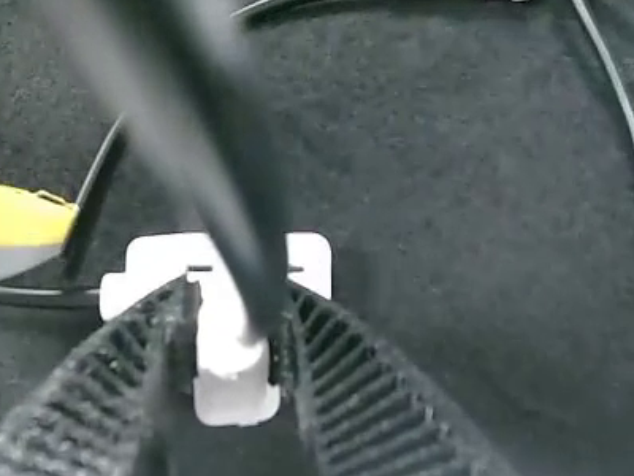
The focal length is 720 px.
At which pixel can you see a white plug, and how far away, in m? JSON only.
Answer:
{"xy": [235, 384], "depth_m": 0.124}

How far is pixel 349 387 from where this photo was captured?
0.342 ft

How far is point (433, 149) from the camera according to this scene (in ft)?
0.63

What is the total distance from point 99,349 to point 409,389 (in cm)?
4.6

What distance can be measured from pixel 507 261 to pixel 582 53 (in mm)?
61

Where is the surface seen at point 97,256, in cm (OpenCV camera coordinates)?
(-6.0, 0.5, 19.3)

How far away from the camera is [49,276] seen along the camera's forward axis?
0.19 meters

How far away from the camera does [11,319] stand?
0.19 meters

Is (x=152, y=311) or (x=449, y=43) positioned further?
(x=449, y=43)

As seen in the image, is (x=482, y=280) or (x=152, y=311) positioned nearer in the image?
(x=152, y=311)

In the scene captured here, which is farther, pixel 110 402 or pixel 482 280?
pixel 482 280

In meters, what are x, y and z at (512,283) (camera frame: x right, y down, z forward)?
(0.049, 0.011, 0.184)

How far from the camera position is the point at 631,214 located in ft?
0.61

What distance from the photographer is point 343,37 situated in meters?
0.20

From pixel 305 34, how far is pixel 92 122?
6.6 cm

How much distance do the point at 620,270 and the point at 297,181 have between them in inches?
3.32

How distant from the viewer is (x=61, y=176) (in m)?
0.20

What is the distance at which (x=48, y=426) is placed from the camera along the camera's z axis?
9.2 centimetres

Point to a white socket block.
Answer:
(303, 264)
